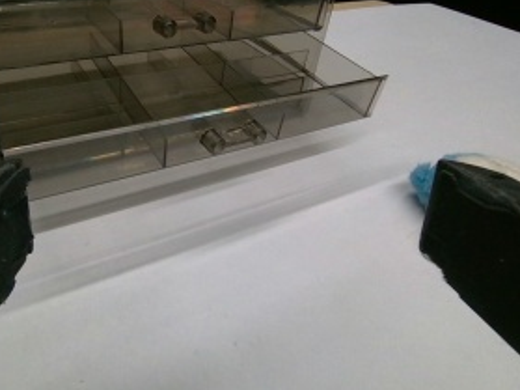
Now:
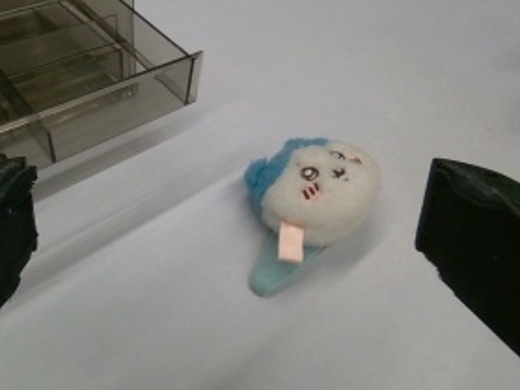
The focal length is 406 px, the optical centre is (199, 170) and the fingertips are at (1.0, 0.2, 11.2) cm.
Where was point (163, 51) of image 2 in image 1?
[348, 73]
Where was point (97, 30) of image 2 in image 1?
[282, 63]
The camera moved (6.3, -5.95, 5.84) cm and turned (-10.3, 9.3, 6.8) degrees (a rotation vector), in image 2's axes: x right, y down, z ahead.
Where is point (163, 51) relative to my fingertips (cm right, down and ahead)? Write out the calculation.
In image 1: (348, 73)
Lens distortion: small
With the camera's turn undone = (348, 73) rotated by (10.3, -9.3, -6.8) degrees = (267, -16)
Parallax in x = 267 - 163 = 104 px
Pixels from centre = 267 - 199 = 68 px
Depth = (focal length * move right - pixels from centre * move ahead) / parallax = (406 * 6.3 - 68 * 5.84) / 104 = (2557.8 - 397.12) / 104 = 2160.68 / 104 = 20.8 cm
Right of the camera = (x - centre x) * depth / focal length = (163 - 199) * 20.8 / 406 = -1.8 cm
Down from the camera = (y - centre y) * depth / focal length = (51 - 170) * 20.8 / 406 = -6.1 cm
Offset = (right, down, depth) - fingertips = (-1.8, -6.1, 20.8) - (1.0, 0.2, 11.2) = (-2.8, -6.3, 9.6) cm
Between the fingers? no
